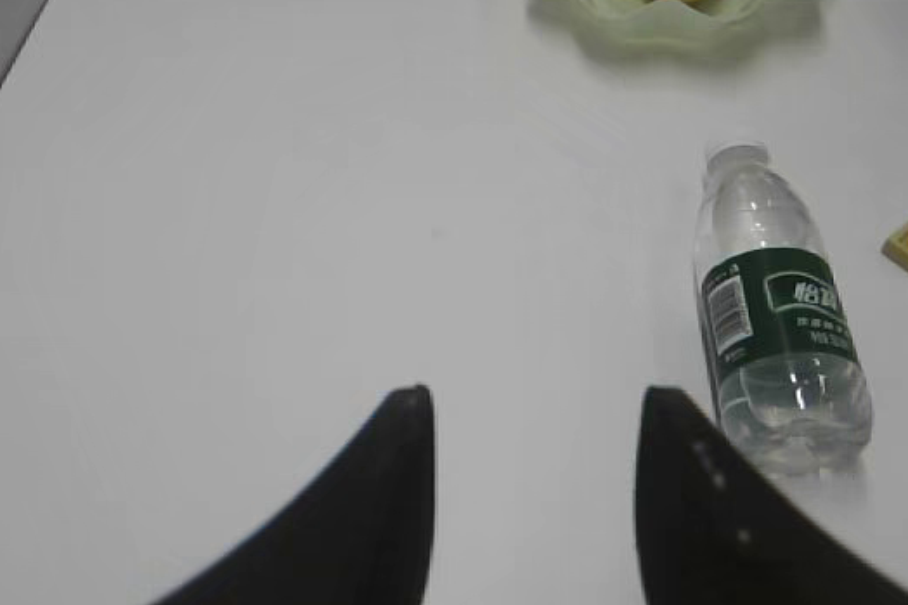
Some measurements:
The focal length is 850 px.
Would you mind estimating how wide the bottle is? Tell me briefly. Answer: Maybe 5.9 cm.
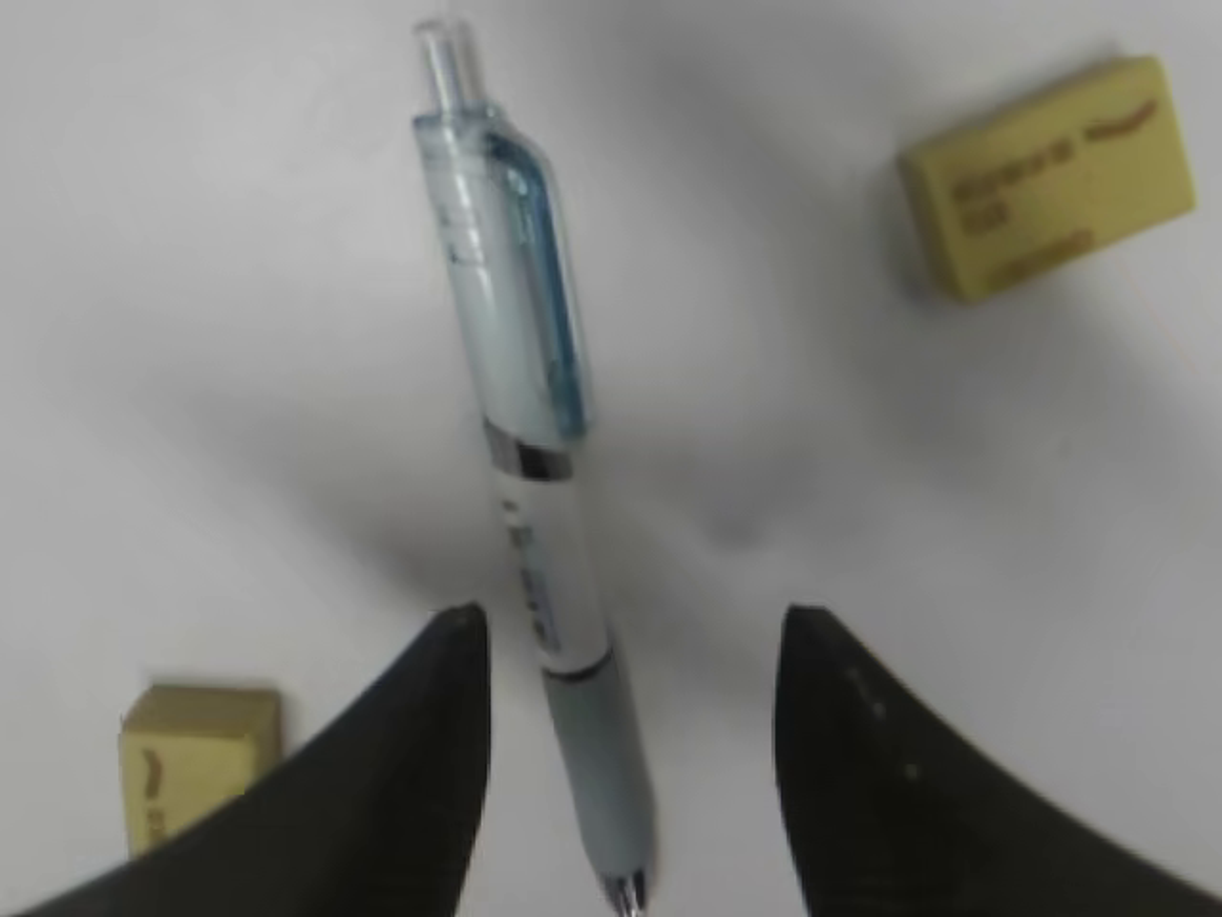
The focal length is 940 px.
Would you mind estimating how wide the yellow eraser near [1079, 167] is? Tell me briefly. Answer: Maybe 2.1 cm.
